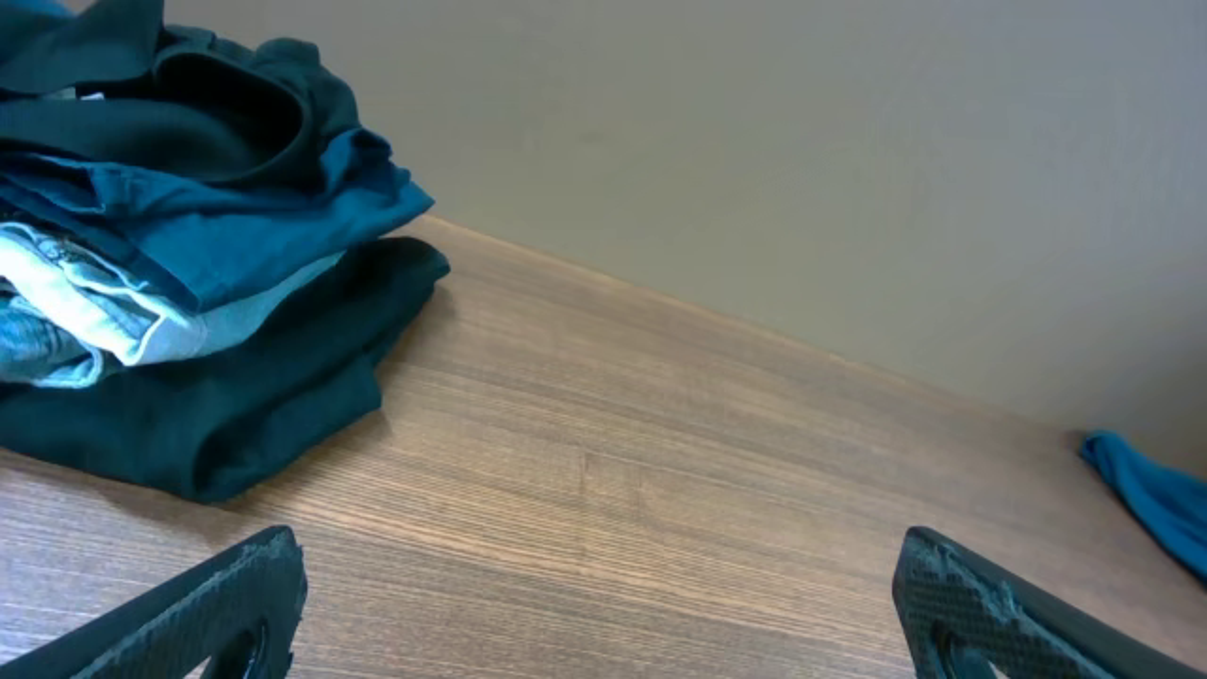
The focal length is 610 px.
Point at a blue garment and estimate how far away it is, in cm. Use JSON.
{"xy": [212, 242], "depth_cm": 26.0}
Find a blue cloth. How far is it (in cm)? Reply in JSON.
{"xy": [1162, 493], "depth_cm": 65.9}
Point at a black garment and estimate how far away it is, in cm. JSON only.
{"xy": [185, 427], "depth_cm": 24.4}
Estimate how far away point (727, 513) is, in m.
0.389
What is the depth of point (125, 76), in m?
0.281
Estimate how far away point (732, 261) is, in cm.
63.0
